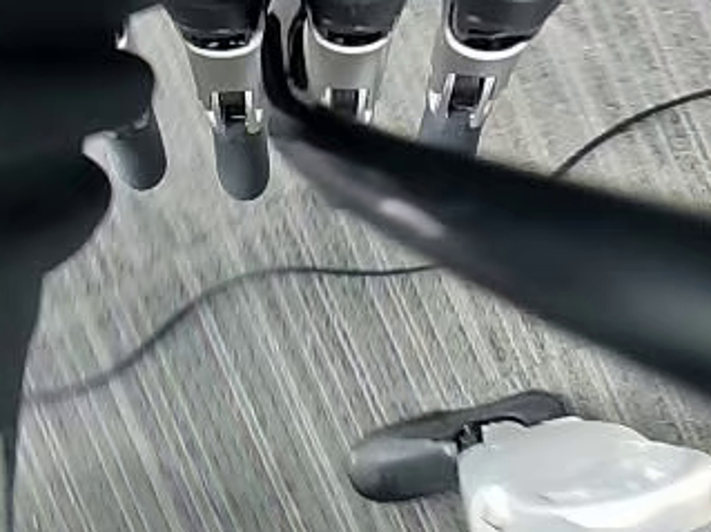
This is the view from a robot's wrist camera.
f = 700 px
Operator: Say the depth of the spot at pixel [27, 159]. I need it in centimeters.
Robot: 5.8 cm
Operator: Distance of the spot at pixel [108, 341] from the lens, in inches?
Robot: 26.6 in
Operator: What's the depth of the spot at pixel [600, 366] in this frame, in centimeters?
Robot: 64.1 cm
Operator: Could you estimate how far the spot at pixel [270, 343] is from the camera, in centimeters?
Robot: 66.1 cm
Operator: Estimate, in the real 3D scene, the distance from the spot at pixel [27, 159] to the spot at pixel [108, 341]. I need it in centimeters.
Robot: 65.9 cm
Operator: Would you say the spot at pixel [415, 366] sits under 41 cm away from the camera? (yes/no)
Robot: no
